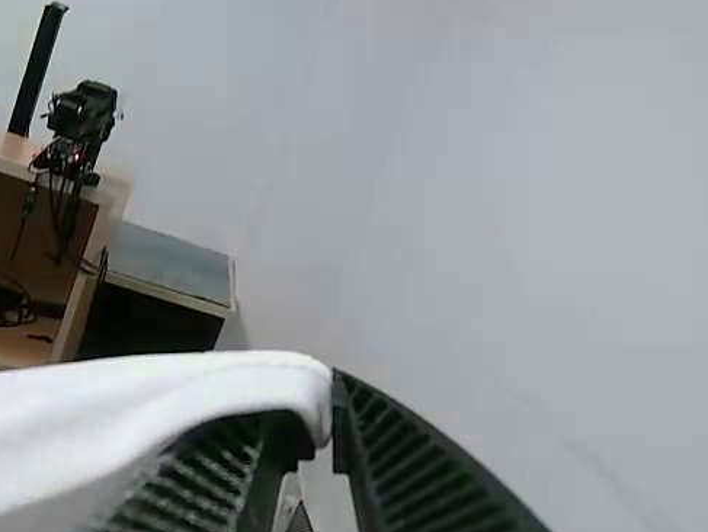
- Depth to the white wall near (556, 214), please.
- 755 mm
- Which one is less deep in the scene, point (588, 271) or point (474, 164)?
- Point (588, 271)
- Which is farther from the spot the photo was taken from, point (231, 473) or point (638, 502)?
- Point (638, 502)
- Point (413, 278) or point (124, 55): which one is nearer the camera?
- Point (413, 278)
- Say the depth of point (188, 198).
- 1495 mm
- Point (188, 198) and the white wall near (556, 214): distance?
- 961 mm
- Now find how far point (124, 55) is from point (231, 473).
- 1441 mm
